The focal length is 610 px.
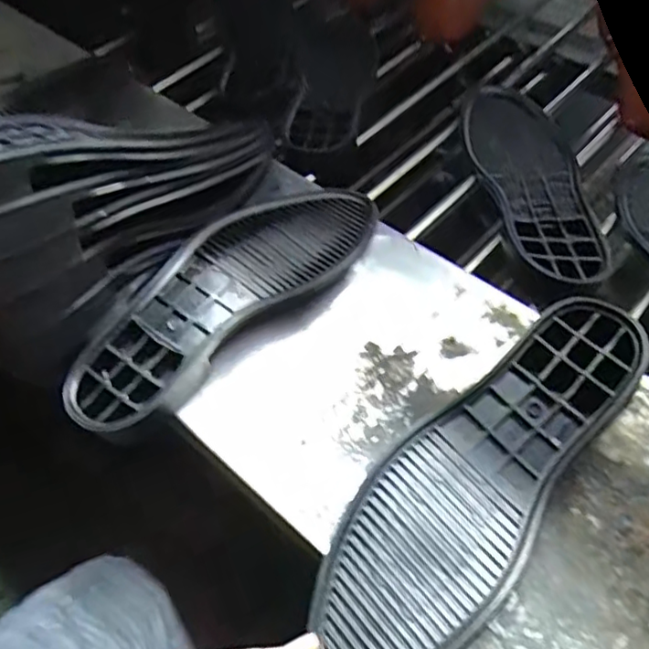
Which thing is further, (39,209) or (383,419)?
(383,419)

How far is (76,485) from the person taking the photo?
1.10 m

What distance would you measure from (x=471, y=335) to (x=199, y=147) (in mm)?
240

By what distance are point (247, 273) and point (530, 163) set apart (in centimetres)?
31.6

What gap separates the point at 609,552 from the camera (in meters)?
0.35

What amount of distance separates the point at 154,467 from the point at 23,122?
835mm

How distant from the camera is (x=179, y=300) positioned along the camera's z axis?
447 millimetres

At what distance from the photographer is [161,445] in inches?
44.00

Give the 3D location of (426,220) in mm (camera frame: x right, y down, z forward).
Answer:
(97, -98, 580)

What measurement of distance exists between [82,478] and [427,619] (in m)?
0.92

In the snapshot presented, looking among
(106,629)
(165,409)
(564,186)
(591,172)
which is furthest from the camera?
(591,172)

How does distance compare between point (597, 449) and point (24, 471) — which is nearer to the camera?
point (597, 449)

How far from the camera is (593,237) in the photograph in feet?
1.65

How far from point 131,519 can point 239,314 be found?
878 millimetres

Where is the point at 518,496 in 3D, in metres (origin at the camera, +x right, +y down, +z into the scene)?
(0.114, 0.101, 0.358)

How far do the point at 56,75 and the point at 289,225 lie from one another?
38.0 cm

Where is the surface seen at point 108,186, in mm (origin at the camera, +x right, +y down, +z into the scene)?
(-143, -92, 405)

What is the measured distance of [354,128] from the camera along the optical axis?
24.46 inches

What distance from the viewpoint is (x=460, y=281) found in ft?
1.58

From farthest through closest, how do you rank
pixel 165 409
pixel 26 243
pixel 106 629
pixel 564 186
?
pixel 564 186
pixel 106 629
pixel 165 409
pixel 26 243

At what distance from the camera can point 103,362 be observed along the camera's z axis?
17.21 inches

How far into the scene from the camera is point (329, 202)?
53.0 cm

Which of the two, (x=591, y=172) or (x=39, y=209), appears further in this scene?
(x=591, y=172)
